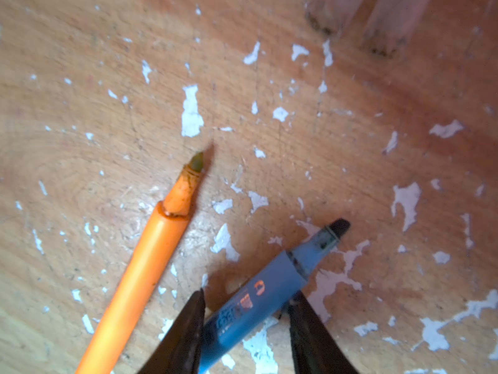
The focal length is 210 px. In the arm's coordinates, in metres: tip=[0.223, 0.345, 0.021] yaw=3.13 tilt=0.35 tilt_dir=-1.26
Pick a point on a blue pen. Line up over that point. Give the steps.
Blue pen: pixel (269, 290)
Spot straight below the gripper: (244, 300)
Offset right in the picture: about 0.011 m
Offset up in the picture: about 0.011 m
Picture right, in the arm's axes = (cos(yaw), sin(yaw)) = (cos(3.13), sin(3.13)) = (-1.000, 0.012)
Picture up, in the arm's axes = (-sin(yaw), cos(yaw)) = (-0.012, -1.000)
Move = offset right * picture right + offset up * picture up = 0.011 * (-1.000, 0.012) + 0.011 * (-0.012, -1.000) = (-0.011, -0.011) m
Target = tip + move = (0.223, 0.345) + (-0.011, -0.011) = (0.212, 0.334) m
Distance to move = sqrt((-0.011)^2 + (-0.011)^2) = 0.016 m
Lined up already (within 0.02 m)? 0.016 < 0.02, so yes
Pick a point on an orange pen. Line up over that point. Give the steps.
Orange pen: pixel (170, 218)
Spot straight below the gripper: (244, 300)
Offset right in the picture: about -0.028 m
Offset up in the picture: about 0.038 m
Picture right, in the arm's axes = (cos(yaw), sin(yaw)) = (cos(3.13), sin(3.13)) = (-1.000, 0.012)
Picture up, in the arm's axes = (-sin(yaw), cos(yaw)) = (-0.012, -1.000)
Move = offset right * picture right + offset up * picture up = -0.028 * (-1.000, 0.012) + 0.038 * (-0.012, -1.000) = (0.028, -0.038) m
Target = tip + move = (0.223, 0.345) + (0.028, -0.038) = (0.251, 0.307) m
Distance to move = sqrt(0.028^2 + (-0.038)^2) = 0.047 m
Lined up already (within 0.02 m)? 0.047 >= 0.02, so no
